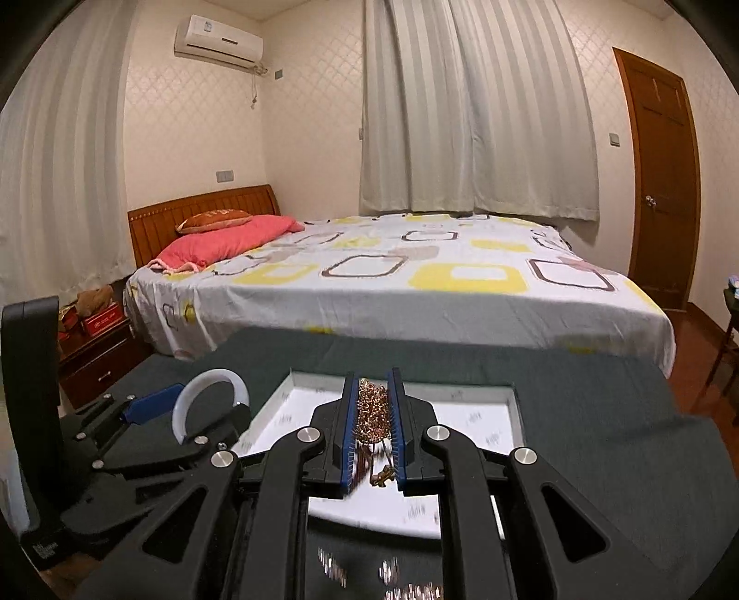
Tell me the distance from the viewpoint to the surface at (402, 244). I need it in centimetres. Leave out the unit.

101.3

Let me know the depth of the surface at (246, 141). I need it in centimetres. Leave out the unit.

184.9

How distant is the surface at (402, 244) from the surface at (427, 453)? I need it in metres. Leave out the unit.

0.984

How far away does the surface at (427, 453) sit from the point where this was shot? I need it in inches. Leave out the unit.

2.9

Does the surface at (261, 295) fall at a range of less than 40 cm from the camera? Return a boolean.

false

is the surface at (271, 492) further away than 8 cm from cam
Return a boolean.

false

